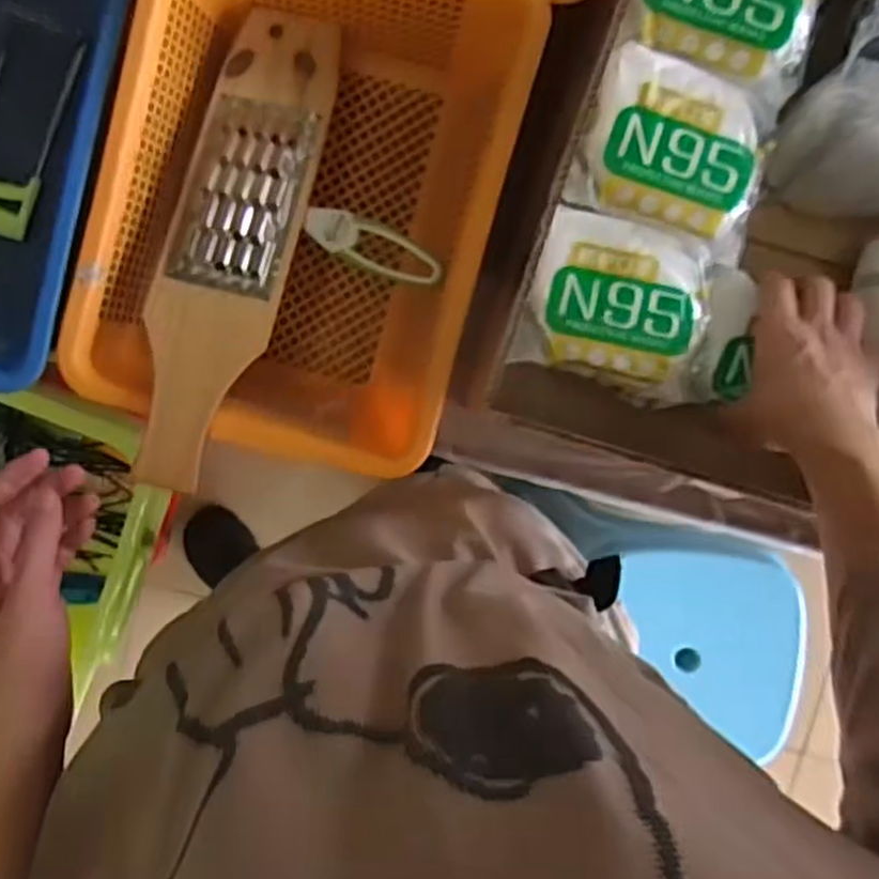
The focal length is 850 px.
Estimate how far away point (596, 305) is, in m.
0.619
